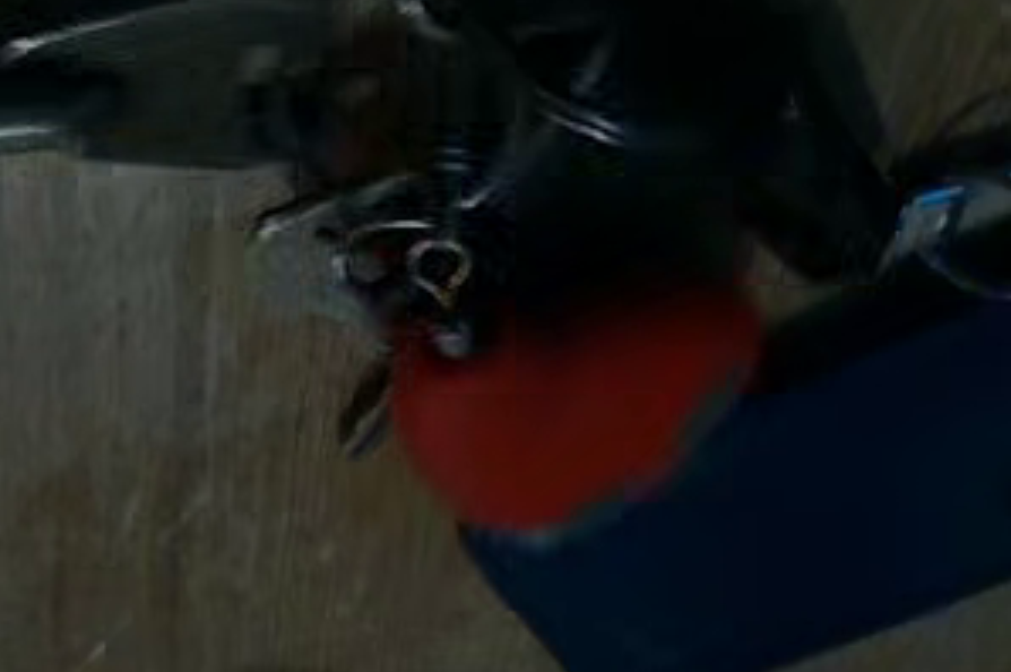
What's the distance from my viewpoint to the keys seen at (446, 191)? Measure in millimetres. Approximately 127 mm.
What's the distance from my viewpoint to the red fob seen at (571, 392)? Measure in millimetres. Approximately 135 mm.
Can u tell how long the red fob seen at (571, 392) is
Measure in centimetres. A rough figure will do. Approximately 4 cm.
